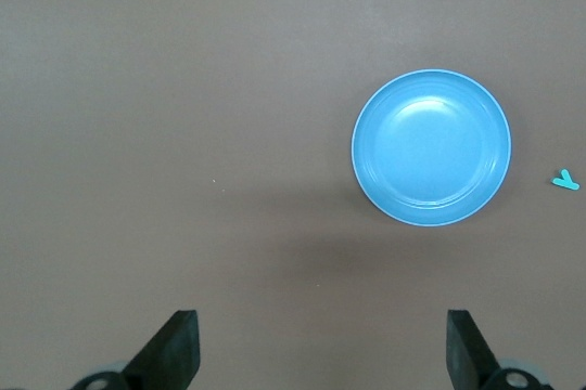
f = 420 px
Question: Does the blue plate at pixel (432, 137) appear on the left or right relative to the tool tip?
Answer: right

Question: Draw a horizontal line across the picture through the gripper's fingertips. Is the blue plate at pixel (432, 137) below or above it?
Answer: above

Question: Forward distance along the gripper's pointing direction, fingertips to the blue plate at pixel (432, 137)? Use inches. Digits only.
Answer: 15.0

